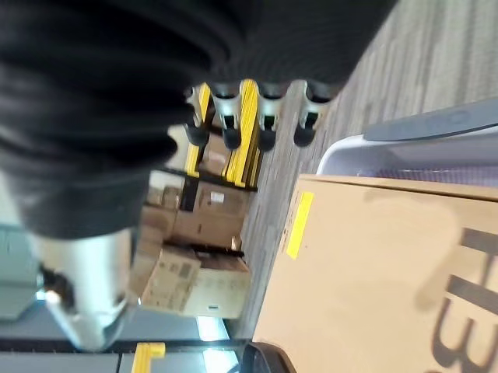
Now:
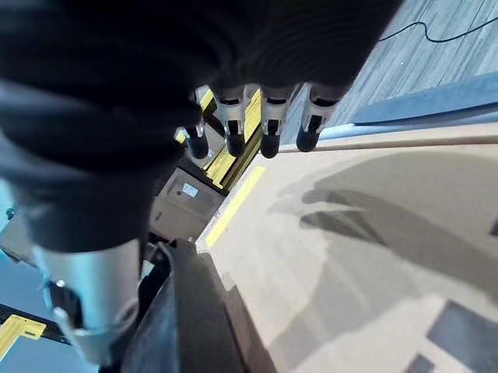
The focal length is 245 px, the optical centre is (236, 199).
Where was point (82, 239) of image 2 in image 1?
on the gripper
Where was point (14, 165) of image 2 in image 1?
on the gripper
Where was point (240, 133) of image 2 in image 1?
on the gripper
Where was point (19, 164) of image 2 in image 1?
on the gripper
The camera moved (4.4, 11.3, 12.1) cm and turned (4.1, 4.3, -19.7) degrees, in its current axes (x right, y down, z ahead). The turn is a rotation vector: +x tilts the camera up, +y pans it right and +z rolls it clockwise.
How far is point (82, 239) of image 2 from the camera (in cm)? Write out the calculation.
In image 1: it moves with the camera, so can't triangulate
Depth ~ 7.2 cm
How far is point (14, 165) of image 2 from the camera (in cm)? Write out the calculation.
In image 1: it moves with the camera, so can't triangulate
Depth ~ 6.0 cm
